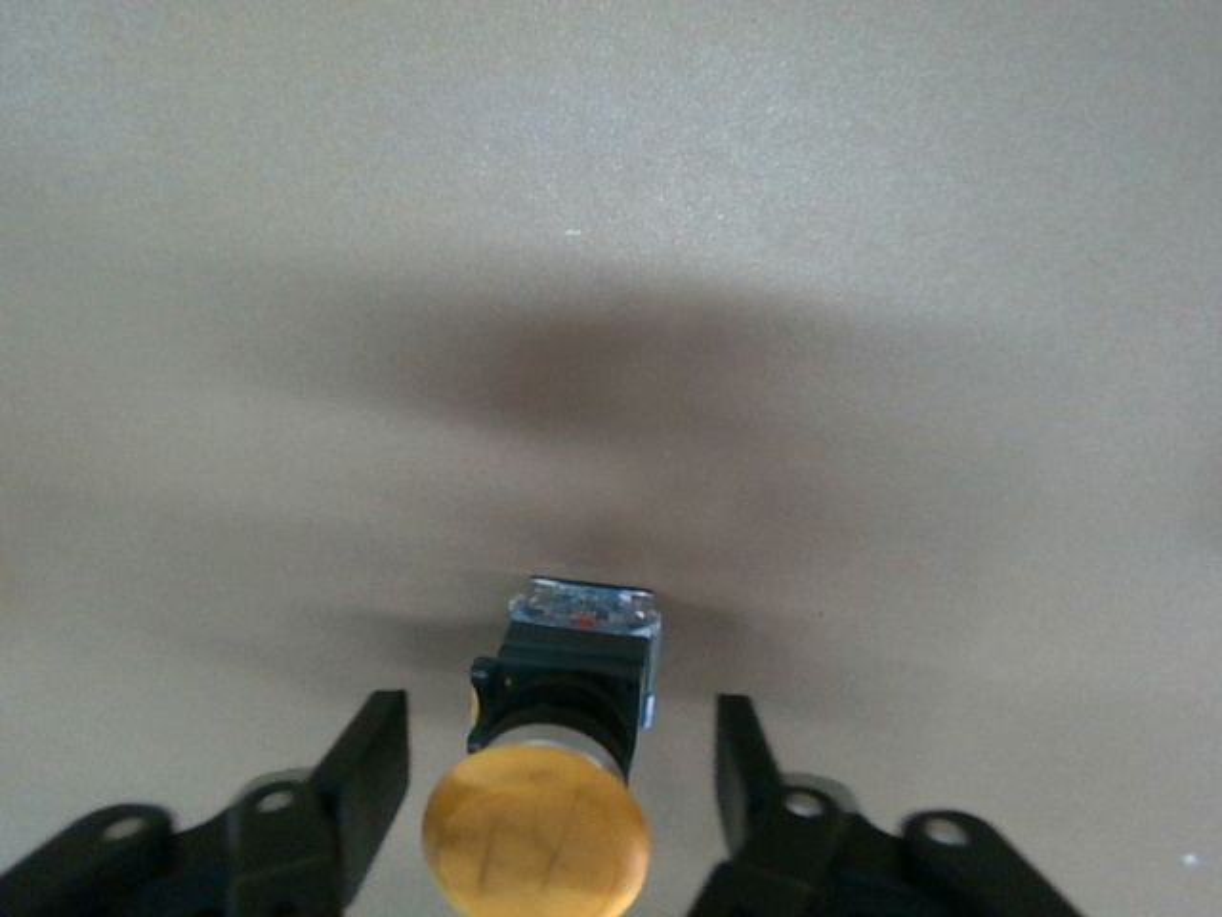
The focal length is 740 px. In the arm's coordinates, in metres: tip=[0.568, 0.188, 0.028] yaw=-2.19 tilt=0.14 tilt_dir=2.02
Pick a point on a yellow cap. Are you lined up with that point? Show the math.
Yellow cap: at (531, 831)
Spot straight below the gripper: (567, 730)
Error right in the picture: about 0.000 m
Error up in the picture: about 0.011 m, ignoring height (the point only appears below the landing spot because of the viewpoint)
Picture right, in the arm's axes = (cos(yaw), sin(yaw)) = (cos(-2.19), sin(-2.19)) = (-0.580, -0.814)
Picture up, in the arm's axes = (-sin(yaw), cos(yaw)) = (0.814, -0.580)
Move = error right * picture right + error up * picture up = 0.000 * (-0.580, -0.814) + 0.011 * (0.814, -0.580) = (0.009, -0.006) m
Target = tip + move = (0.568, 0.188) + (0.009, -0.006) = (0.577, 0.182) m
Length of the move = sqrt(0.009^2 + (-0.006)^2) = 0.011 m
Lined up (within 0.02 m)? 0.011 < 0.02, so yes
